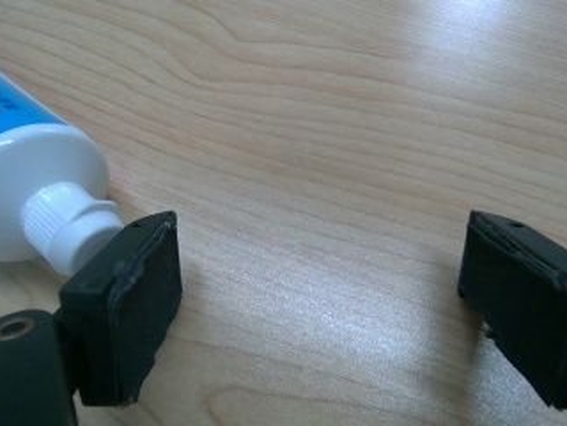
Prompt: Roughly how much farther back than the point at x=408, y=398 is the point at x=213, y=55 (inches)? Reply in plain English.
Response: The point at x=213, y=55 sits 2.3 in further back.

Prompt: Find the real distance, not the image one, between the toothpaste at pixel x=7, y=178 and the point at x=130, y=302. Report lengths in inches. Reply in plain English. Write not visible for anything that's not in the picture.
Response: 1.8 in

